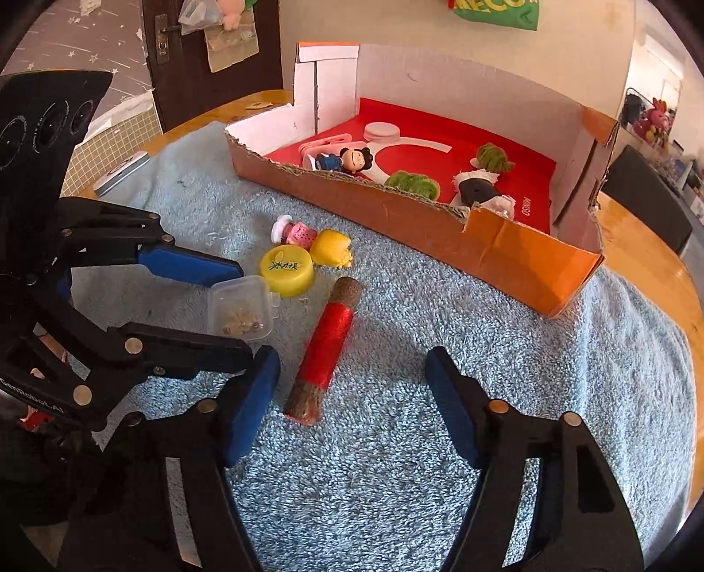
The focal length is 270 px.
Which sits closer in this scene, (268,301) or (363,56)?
(268,301)

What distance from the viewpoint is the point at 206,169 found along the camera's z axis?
0.23 meters

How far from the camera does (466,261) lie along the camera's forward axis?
0.14 metres

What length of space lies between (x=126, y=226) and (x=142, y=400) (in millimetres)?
94

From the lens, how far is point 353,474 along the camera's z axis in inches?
3.55

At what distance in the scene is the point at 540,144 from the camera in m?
0.21

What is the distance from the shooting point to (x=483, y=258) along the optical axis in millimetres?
129

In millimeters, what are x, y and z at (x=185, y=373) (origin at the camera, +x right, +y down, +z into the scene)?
(-61, 32, 83)

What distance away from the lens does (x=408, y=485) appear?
3.40 inches

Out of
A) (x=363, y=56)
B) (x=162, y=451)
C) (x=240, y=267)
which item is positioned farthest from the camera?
(x=363, y=56)

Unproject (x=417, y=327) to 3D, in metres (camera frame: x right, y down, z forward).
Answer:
(0.033, 0.021, 0.133)

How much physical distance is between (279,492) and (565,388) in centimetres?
14.5

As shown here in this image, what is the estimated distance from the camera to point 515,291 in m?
0.14

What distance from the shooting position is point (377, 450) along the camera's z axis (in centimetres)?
9.7

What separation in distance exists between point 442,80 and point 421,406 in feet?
1.04

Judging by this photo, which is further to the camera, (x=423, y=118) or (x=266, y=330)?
(x=423, y=118)

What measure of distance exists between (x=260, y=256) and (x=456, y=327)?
120 mm

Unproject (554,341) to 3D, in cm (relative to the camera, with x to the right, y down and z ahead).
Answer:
(11.5, 3.2, 12.2)

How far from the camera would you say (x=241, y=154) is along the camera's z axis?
0.18 metres

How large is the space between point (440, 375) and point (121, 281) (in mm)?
210

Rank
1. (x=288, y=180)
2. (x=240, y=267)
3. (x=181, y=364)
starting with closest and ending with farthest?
(x=181, y=364)
(x=240, y=267)
(x=288, y=180)

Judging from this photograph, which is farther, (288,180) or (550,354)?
(288,180)

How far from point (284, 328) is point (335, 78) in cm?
28.5
